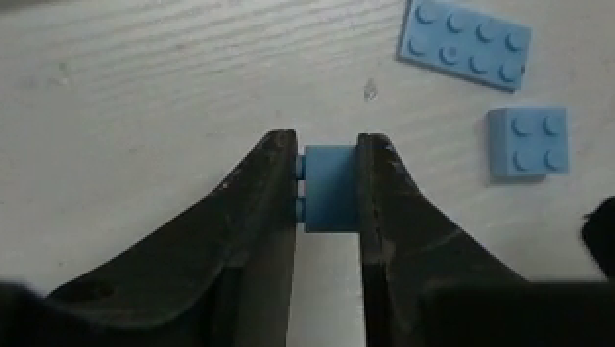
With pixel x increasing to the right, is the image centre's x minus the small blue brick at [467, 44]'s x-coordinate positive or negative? negative
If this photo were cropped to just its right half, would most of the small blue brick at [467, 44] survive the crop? yes
